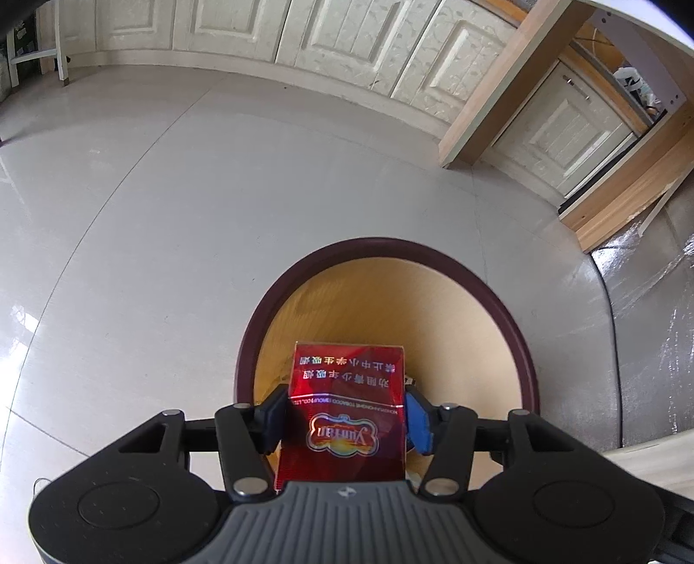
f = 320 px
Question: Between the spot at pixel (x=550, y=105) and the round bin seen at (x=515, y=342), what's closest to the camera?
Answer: the round bin seen at (x=515, y=342)

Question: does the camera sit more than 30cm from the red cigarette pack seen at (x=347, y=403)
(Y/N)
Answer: N

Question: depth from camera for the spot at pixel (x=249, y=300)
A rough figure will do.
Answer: approx. 47cm

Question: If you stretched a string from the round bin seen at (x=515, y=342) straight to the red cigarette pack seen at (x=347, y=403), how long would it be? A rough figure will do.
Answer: approx. 20cm

